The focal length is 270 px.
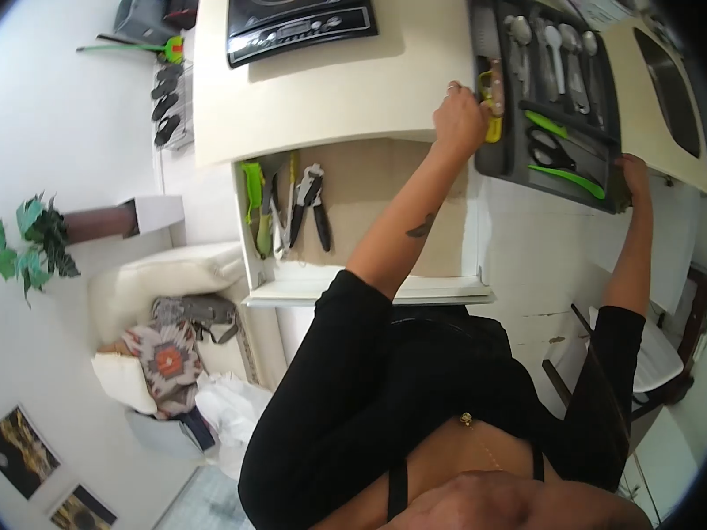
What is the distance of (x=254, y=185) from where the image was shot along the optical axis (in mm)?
597

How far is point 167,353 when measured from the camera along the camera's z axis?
3.288ft

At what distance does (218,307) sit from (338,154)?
78.7 centimetres

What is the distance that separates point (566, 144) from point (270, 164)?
1.957 feet

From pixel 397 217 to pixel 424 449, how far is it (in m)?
0.238

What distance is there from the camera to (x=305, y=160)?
568 millimetres

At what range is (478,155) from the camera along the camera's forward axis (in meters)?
0.360

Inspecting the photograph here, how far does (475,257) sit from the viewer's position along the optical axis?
57.8 centimetres

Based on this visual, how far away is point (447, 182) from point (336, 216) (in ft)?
1.088

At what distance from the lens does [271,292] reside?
0.647 m

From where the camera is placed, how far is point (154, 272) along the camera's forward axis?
0.925 m

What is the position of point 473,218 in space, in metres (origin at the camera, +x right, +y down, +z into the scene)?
(0.267, -0.102, 0.555)

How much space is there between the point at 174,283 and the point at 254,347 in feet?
1.527

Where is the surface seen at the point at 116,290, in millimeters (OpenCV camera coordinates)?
(-1093, 113, 899)

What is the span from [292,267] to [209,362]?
0.933m

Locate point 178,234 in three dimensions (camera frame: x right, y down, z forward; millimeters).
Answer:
(-1122, -203, 1483)

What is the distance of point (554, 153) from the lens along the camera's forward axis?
34.6 cm

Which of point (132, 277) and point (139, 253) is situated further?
point (139, 253)

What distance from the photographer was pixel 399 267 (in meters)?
0.315
